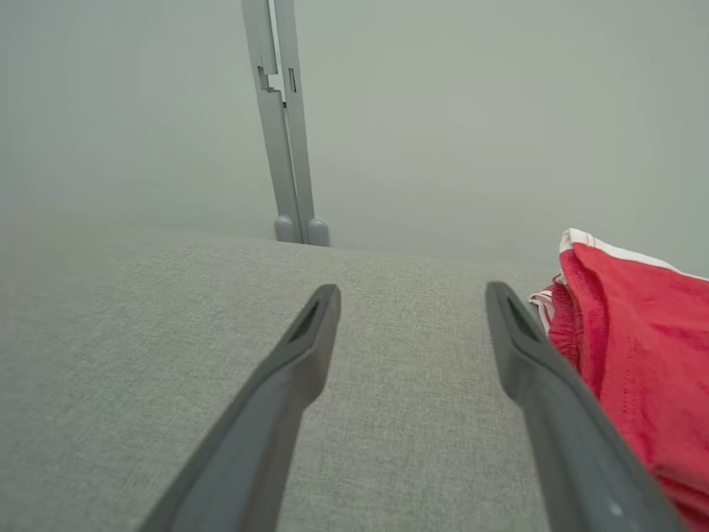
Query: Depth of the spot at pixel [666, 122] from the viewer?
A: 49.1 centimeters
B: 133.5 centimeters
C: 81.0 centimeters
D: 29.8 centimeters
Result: A
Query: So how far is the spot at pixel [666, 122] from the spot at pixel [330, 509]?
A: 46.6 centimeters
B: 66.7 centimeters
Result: B
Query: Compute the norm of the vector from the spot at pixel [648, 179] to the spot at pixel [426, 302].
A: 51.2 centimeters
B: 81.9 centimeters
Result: A
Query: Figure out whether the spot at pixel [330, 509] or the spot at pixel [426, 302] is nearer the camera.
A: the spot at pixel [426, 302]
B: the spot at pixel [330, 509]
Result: B
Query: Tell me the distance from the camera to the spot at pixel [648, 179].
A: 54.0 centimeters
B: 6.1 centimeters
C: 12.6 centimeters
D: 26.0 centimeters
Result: A
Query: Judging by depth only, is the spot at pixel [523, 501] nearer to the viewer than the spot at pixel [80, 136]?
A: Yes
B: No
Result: A
